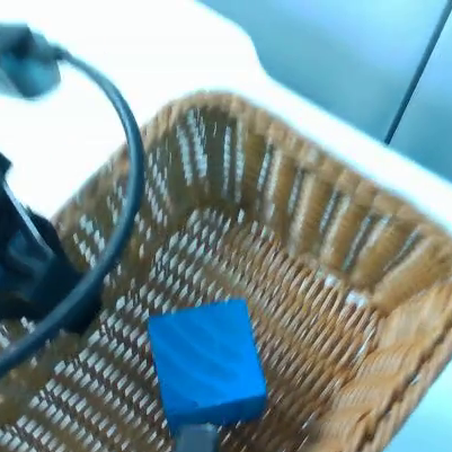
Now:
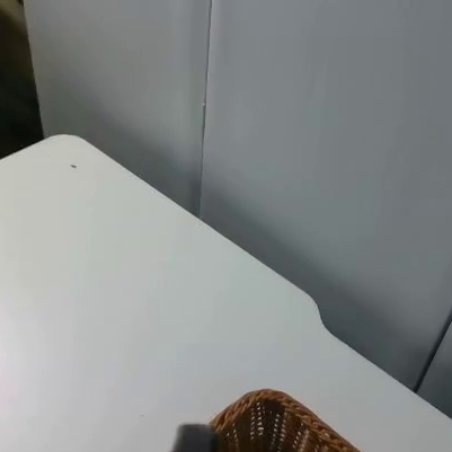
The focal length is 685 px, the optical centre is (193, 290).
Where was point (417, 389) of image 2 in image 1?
[390, 139]
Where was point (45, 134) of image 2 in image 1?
out of view
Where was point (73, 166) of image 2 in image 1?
out of view
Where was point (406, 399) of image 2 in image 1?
[379, 160]
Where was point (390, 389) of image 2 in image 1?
[358, 149]
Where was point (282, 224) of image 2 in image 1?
out of view
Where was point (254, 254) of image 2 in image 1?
out of view
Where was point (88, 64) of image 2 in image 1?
out of view
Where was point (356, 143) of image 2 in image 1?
out of view
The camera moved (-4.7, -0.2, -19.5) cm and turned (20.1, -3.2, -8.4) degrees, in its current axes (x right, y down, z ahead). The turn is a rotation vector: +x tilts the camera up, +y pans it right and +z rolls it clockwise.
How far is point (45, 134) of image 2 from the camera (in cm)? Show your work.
In image 1: out of view, so can't triangulate
Depth ≈ 128.2 cm
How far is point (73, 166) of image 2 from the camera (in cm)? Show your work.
In image 1: out of view, so can't triangulate
Depth ≈ 99.2 cm
